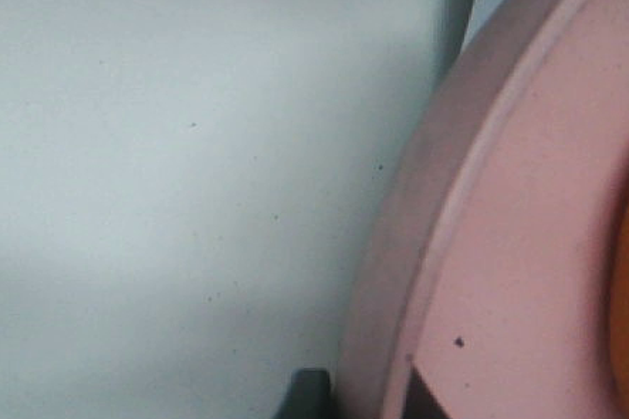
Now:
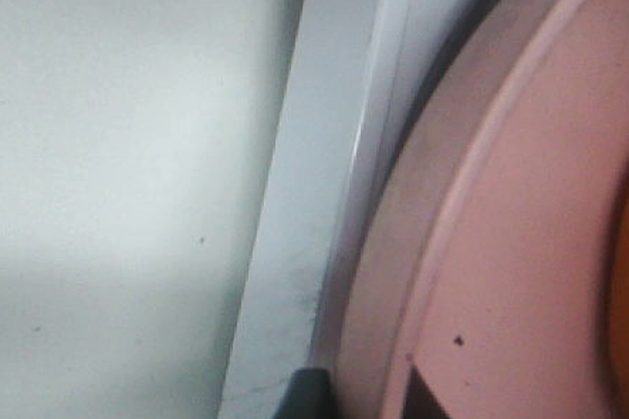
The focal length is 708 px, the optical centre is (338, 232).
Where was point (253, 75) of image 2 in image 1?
[429, 50]
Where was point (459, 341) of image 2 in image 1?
moved
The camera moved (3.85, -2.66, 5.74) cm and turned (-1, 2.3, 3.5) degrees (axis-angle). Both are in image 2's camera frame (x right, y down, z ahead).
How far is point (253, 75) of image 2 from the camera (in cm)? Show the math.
In image 1: (429, 50)
Lens distortion: small
With the camera's turn undone = (429, 50) rotated by (1, -2.3, -3.5) degrees = (389, 33)
Parallax in x = 389 − 253 = 136 px
Pixels from centre = 389 − 338 = 51 px
Depth = (focal length × move right − pixels from centre × move ahead) ÷ parallax = (708 × 3.85 − 51 × 5.74) ÷ 136 = (2725.8 − 292.74) ÷ 136 = 2433.06 ÷ 136 = 17.9 cm
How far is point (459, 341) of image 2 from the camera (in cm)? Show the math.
In image 1: it moved, so can't triangulate
Depth by eye ≈ 12.7 cm
